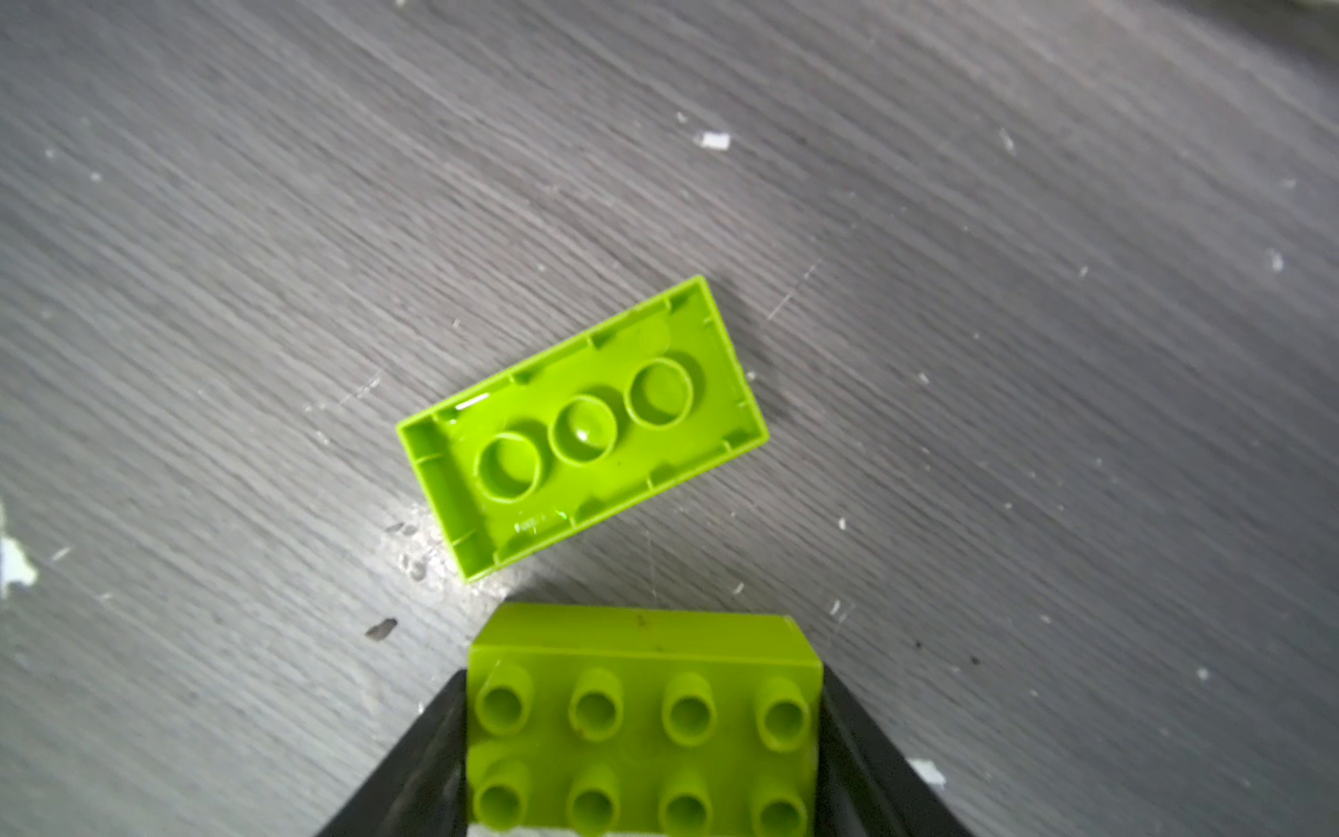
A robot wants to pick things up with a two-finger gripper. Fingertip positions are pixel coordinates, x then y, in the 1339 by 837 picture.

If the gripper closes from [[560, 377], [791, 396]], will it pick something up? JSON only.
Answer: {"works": false, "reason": "finger_hits_object"}

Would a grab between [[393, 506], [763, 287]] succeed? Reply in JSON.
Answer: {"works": true}

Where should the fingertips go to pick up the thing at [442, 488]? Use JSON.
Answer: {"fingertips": [[534, 301], [644, 555]]}

